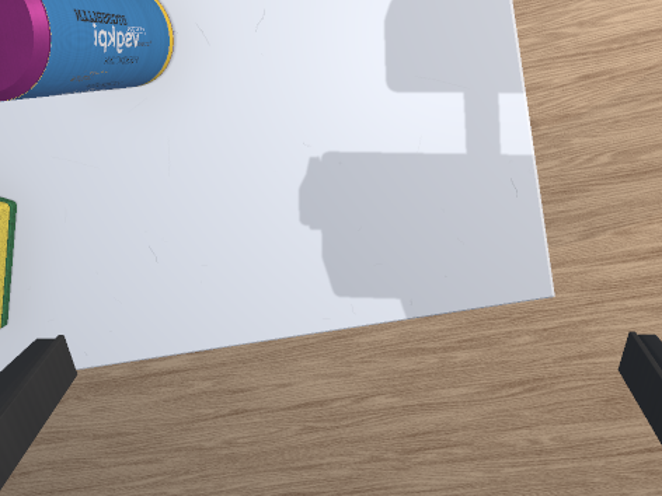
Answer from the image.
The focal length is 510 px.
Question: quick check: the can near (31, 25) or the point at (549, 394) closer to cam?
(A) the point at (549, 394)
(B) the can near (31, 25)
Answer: B

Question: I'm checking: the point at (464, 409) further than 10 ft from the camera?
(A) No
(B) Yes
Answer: A

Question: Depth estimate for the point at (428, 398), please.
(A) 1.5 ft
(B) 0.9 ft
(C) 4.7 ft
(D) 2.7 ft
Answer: C

